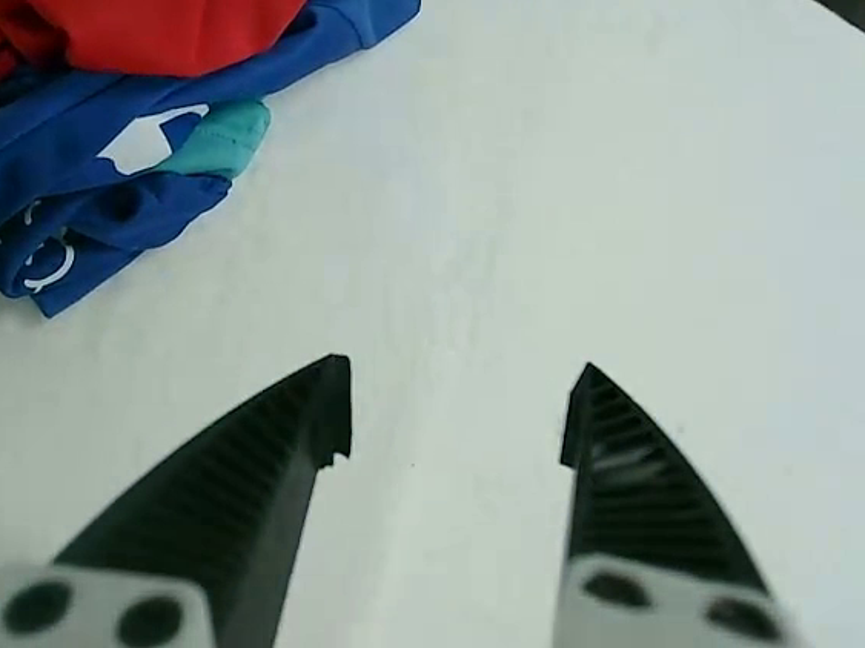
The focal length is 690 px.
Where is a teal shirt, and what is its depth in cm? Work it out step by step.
Pixel: (222, 142)
Opposite edges: (197, 125), (243, 169)
Apparent span = √((243 − 197)² + (169 − 125)²) = 64 px
Actual span ≈ 2.5 cm
Depth = focal length × actual span / apparent span = 690 × 2.5 / 64 = 27.0 cm
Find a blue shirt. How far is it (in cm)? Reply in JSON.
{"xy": [53, 158], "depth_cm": 21.2}
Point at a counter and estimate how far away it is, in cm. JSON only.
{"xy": [573, 142], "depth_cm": 36.3}
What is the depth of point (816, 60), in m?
0.452
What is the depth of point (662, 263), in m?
0.363
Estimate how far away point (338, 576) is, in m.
0.266
